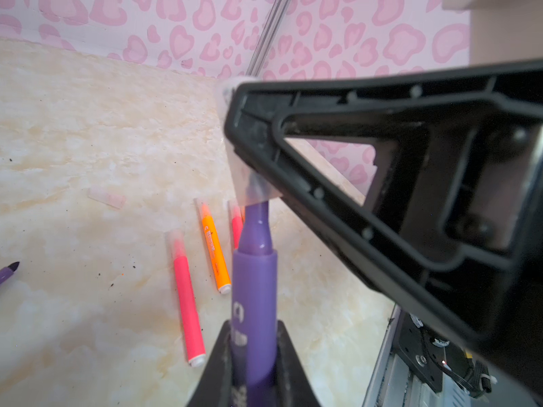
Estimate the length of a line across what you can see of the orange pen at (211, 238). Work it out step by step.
Actual size ≈ 12.7 cm
Edges: (202, 201), (226, 294)
Size in the image = sqrt((226 - 202)^2 + (294 - 201)^2) = 96 px
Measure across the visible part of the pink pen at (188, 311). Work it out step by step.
Actual size ≈ 13.3 cm
Edges: (175, 230), (198, 365)
Size in the image = sqrt((198 - 175)^2 + (365 - 230)^2) = 137 px
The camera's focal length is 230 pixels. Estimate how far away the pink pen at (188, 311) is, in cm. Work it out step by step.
Depth = focal length * actual size / size in the image = 230 * 13.3 / 137 = 22.3 cm
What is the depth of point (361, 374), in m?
0.27
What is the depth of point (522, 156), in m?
0.06
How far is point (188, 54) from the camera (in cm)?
64.2
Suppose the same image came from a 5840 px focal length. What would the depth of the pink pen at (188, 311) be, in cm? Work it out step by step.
Depth = focal length * actual size / size in the image = 5840 * 13.3 / 137 = 566.9 cm
